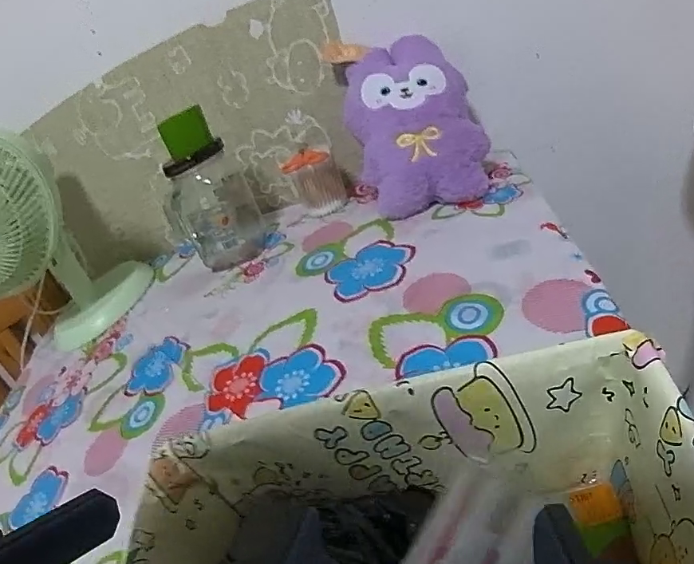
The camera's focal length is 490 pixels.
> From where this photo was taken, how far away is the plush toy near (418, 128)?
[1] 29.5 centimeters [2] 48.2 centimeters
2
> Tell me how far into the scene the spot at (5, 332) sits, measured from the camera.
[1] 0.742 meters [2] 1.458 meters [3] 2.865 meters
1
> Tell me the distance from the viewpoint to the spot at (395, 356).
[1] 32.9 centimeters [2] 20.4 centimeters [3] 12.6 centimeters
1
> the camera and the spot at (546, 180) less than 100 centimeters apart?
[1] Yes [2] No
1
